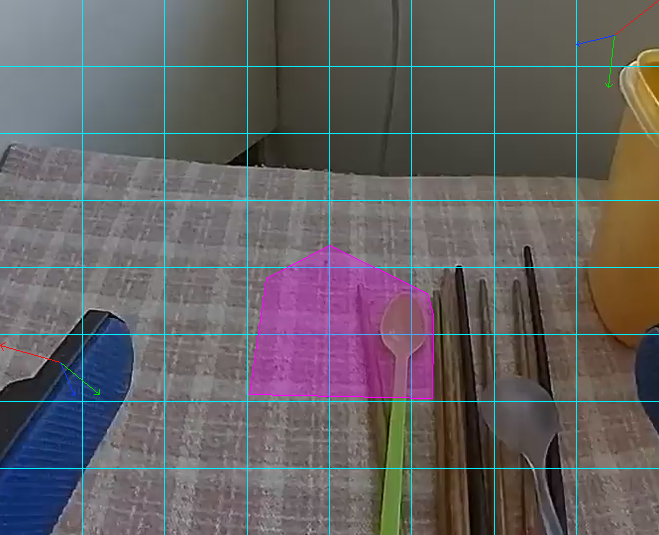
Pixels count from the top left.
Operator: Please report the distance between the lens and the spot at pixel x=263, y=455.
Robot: ~29.7 centimeters
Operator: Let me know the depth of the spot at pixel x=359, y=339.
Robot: ~35.0 centimeters
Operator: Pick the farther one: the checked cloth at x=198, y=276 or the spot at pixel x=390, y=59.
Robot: the spot at pixel x=390, y=59
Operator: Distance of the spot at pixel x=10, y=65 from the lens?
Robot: ~40.4 centimeters
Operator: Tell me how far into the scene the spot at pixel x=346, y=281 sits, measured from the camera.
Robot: ~38.3 centimeters
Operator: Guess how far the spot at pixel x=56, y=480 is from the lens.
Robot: ~8.4 centimeters
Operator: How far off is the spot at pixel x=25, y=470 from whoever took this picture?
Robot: ~7.6 centimeters
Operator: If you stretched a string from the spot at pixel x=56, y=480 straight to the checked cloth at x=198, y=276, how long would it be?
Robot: ~30.3 centimeters
